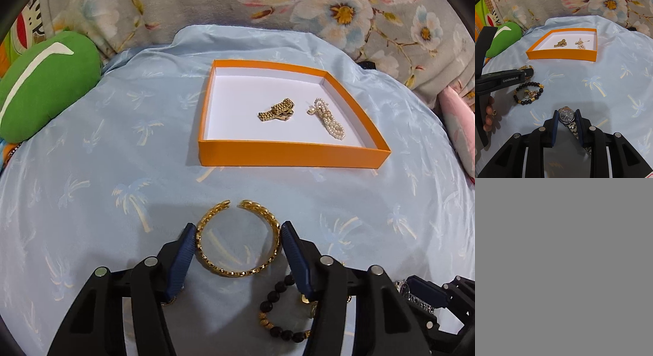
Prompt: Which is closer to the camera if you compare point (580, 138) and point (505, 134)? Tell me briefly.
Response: Point (580, 138) is nearer the lens.

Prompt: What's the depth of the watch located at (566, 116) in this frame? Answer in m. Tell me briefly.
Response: It's about 0.109 m away.

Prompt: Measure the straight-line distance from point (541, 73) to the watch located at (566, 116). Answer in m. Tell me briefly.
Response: They're about 0.128 m apart.

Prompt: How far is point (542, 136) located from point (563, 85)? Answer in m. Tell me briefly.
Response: roughly 0.108 m

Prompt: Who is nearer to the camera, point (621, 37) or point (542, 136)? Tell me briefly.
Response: Point (542, 136).

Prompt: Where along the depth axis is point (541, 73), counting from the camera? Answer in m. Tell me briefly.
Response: I'd say 0.196 m.

